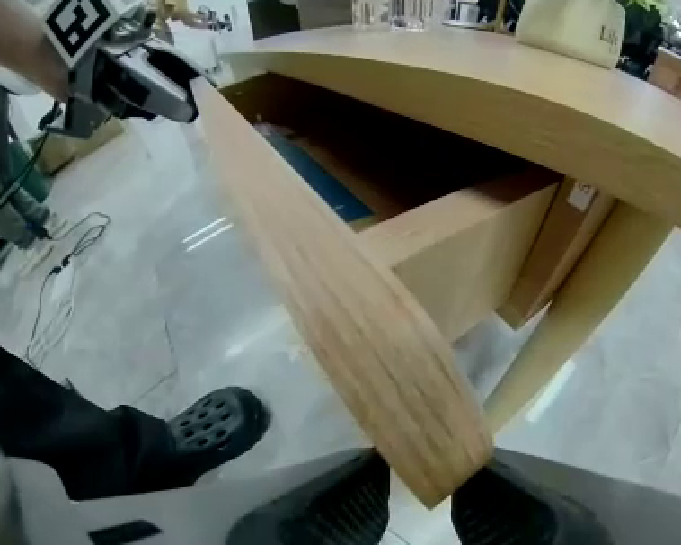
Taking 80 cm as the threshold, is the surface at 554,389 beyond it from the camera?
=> No.
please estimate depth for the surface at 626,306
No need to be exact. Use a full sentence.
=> The camera sees the surface at 626,306 at a depth of 41 cm.
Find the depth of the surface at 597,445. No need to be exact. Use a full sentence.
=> Looking through the camera, the surface at 597,445 is about 26 cm away.
